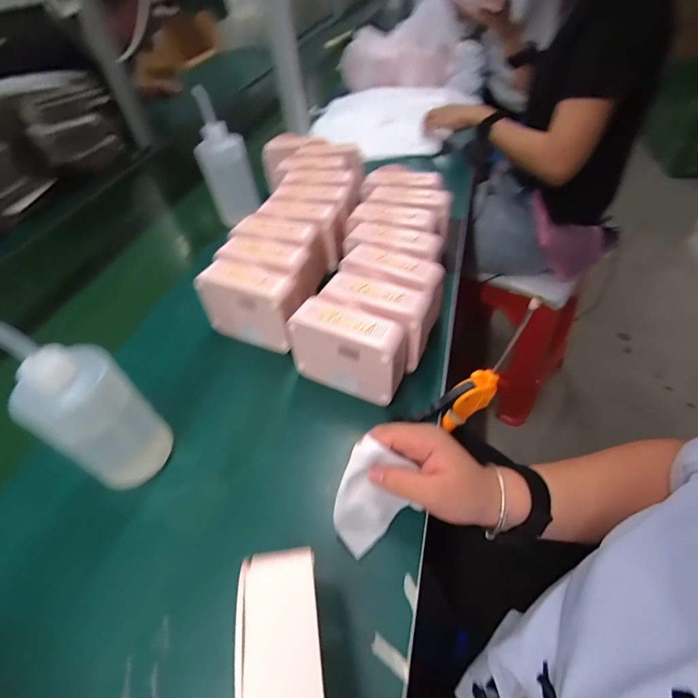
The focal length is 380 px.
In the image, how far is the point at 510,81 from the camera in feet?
4.70

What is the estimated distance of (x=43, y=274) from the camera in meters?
0.83

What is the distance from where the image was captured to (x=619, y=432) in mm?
1223

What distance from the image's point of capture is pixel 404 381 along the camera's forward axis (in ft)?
1.56

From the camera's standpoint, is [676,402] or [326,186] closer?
[326,186]

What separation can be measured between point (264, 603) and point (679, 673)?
22.9cm

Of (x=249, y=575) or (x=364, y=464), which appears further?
(x=364, y=464)

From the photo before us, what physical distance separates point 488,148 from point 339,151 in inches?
12.39

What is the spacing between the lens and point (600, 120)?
0.61 m

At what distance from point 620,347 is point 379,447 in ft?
4.50

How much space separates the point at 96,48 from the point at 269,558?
1.17 m

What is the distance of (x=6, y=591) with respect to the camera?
36.8 centimetres

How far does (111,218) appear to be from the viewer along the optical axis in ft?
2.92

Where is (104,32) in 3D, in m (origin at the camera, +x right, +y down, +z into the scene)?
(-0.539, -0.696, 0.842)

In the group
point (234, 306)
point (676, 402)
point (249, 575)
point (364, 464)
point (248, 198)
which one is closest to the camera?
point (249, 575)

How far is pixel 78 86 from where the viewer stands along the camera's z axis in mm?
935

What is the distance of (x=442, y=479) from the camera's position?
32.4 cm

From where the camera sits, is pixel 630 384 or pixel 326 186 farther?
pixel 630 384

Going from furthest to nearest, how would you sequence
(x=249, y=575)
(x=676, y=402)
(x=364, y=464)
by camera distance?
1. (x=676, y=402)
2. (x=364, y=464)
3. (x=249, y=575)

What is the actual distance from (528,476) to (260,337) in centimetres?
34.9

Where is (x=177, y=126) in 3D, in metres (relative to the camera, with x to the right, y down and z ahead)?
(-0.562, -0.729, 1.255)

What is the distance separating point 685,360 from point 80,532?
1655mm

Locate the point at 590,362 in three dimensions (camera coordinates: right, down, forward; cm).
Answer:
(83.8, 4.6, 132.8)
